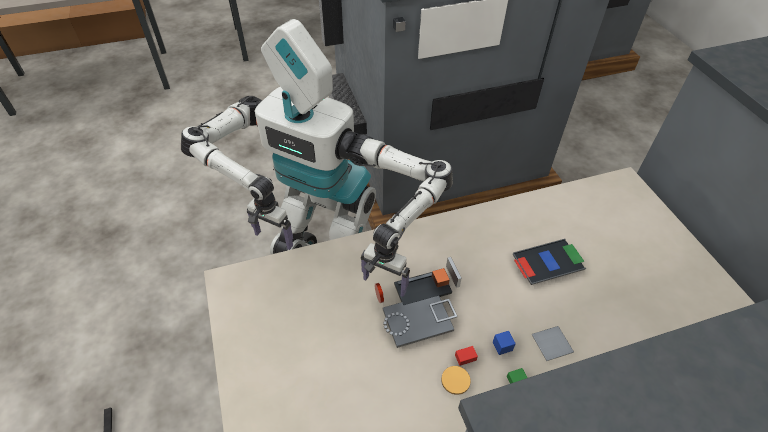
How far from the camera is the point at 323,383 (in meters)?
1.61

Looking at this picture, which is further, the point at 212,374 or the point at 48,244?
the point at 48,244

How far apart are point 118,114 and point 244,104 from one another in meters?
2.22

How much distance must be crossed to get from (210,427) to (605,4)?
255.4 cm

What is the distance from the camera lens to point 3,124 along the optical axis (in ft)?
11.81

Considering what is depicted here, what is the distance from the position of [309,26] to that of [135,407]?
331.7 cm

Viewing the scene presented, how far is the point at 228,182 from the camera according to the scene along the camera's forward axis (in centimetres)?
326.0

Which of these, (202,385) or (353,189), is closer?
(353,189)

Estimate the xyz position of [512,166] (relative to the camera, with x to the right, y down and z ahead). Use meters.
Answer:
(0.730, -0.281, 2.980)

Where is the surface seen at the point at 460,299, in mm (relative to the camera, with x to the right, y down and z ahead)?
(265, 289, 1814)

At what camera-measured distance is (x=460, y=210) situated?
2.08 m

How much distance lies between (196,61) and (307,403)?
132.07 inches

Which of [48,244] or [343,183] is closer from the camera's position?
[343,183]

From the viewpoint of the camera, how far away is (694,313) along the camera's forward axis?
5.864 feet

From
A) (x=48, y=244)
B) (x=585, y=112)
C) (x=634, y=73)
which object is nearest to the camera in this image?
(x=48, y=244)

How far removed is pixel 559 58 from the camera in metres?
2.49

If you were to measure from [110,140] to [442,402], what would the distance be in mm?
2978

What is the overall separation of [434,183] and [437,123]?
949 millimetres

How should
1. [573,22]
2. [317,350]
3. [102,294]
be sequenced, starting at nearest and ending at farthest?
[317,350] < [573,22] < [102,294]

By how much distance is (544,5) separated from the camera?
7.351 ft

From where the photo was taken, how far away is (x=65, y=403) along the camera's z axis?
2.35 meters

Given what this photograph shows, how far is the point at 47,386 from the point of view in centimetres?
239.5

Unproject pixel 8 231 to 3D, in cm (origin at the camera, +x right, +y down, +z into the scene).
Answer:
(-213.8, 8.8, 298.6)
